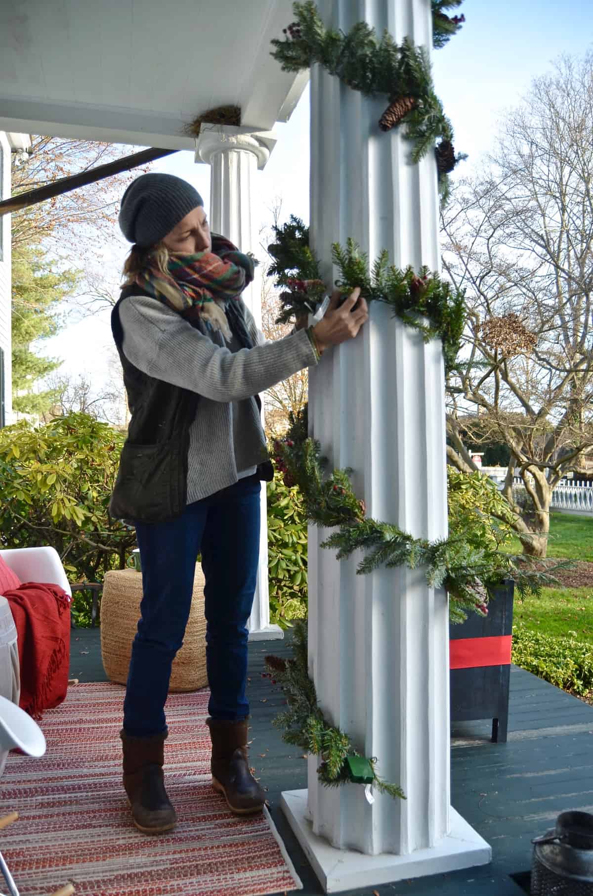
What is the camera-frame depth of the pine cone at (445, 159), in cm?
155.8
